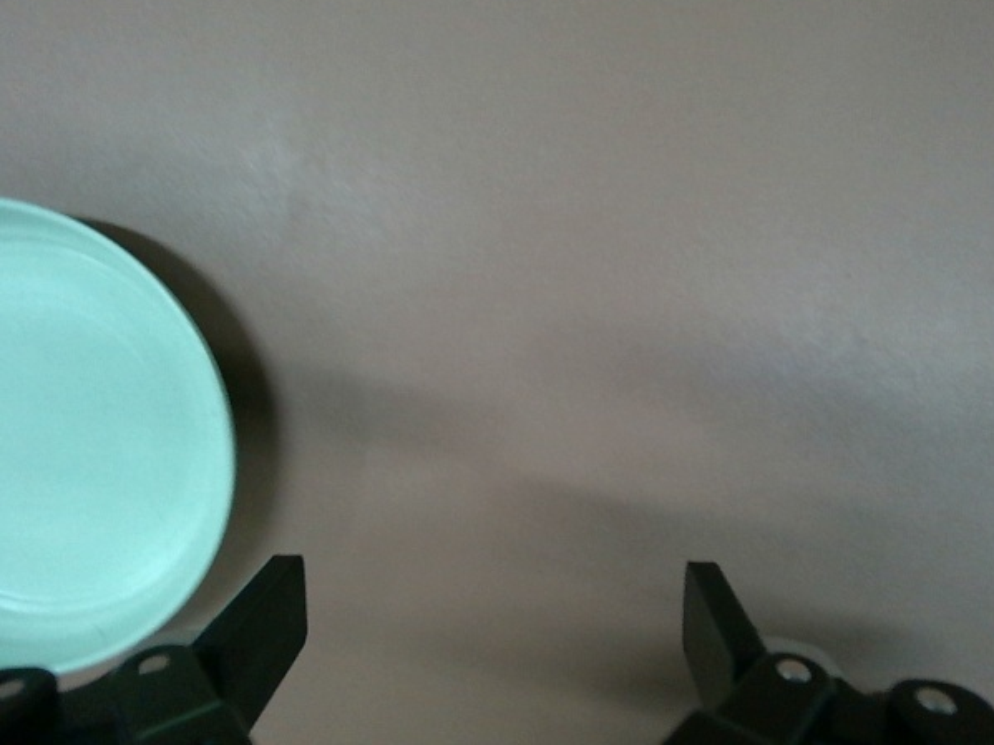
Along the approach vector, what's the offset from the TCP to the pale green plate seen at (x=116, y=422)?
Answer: 0.115 m
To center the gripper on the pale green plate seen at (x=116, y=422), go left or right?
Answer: left
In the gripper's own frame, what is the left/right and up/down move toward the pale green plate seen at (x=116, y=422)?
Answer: 0.172 m left; 0.022 m up
